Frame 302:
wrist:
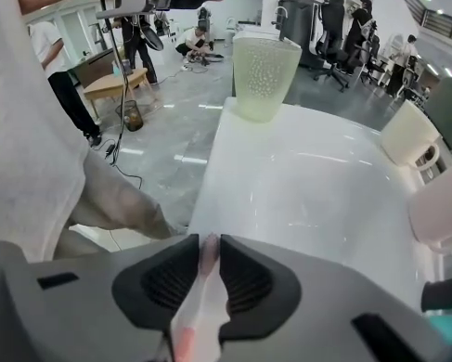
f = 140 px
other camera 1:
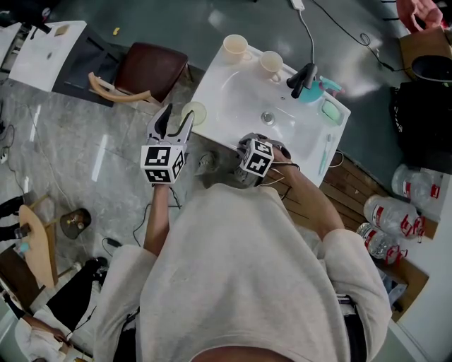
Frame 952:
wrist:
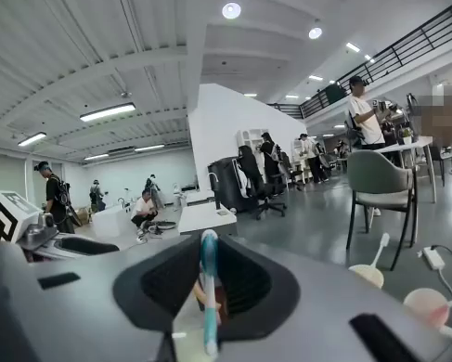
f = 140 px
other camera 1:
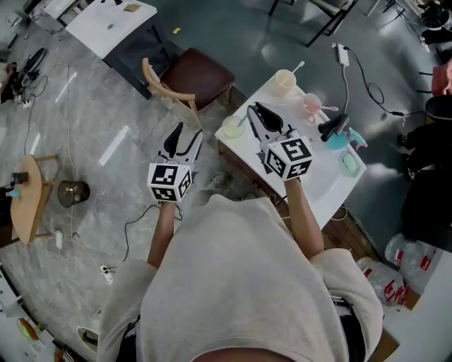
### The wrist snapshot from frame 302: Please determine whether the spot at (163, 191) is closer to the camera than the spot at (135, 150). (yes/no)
yes

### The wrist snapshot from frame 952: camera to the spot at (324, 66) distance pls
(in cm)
454.5

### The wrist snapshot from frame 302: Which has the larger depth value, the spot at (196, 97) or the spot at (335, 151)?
spot at (196, 97)

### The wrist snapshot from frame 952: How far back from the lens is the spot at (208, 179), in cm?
300.4

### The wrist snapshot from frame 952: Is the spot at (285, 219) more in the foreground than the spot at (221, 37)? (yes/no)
yes

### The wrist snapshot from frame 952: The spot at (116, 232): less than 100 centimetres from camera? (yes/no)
no

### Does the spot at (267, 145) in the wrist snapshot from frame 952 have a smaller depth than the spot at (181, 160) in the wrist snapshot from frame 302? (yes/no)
no

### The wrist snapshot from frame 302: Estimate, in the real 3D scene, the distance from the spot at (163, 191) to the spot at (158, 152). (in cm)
41.3

